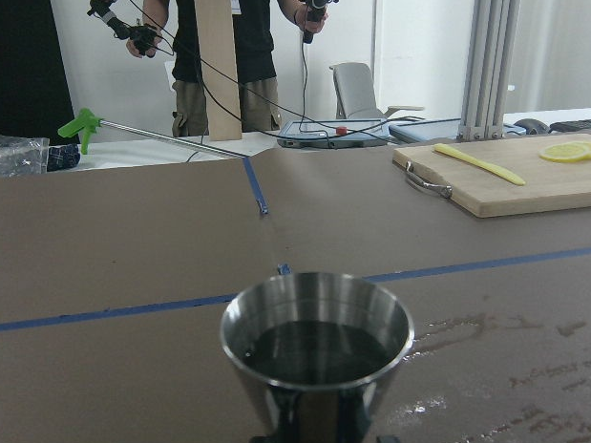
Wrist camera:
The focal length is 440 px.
Question: i need the depth for the point at column 525, row 326
Answer: 29.4 centimeters

Question: I need to know if the jigger at column 312, row 405 is closer than 7 centimeters to the camera. Write 1 for yes and 0 for no.
Answer: 0

Question: how far away is the point at column 325, row 226 from the camera in this shot
Answer: 45.2 centimeters

Question: How far does the camera sit from the point at column 461, row 352?
Answer: 27.3 centimeters

